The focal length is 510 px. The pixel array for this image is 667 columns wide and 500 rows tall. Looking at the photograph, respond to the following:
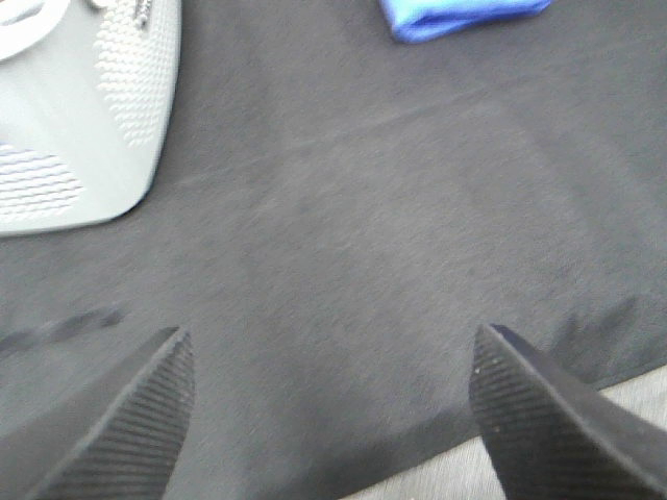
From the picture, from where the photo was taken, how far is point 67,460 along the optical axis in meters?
0.067

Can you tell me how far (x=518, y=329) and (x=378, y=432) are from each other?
12.9 centimetres

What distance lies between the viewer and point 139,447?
0.091 meters

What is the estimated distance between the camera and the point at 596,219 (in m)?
0.432

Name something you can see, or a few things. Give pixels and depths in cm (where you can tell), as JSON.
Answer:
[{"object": "towel", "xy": [459, 16]}, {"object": "basket", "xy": [89, 116], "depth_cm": 36.3}]

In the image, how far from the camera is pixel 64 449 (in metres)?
0.070

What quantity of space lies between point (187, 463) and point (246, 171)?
0.245 metres

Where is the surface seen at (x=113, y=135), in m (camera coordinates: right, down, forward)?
(-0.166, -0.069, 0.393)

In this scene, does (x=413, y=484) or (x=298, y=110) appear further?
(x=298, y=110)

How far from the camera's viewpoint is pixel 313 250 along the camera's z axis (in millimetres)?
429

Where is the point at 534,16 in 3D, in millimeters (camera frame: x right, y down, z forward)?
(220, -229, 563)

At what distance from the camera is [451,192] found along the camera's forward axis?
1.485 feet

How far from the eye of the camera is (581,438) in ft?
0.247

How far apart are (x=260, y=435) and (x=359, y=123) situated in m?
0.291

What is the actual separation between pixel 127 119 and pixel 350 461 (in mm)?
307

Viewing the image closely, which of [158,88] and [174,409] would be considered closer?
[174,409]

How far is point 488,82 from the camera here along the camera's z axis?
0.516m

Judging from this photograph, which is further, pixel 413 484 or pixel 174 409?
pixel 413 484
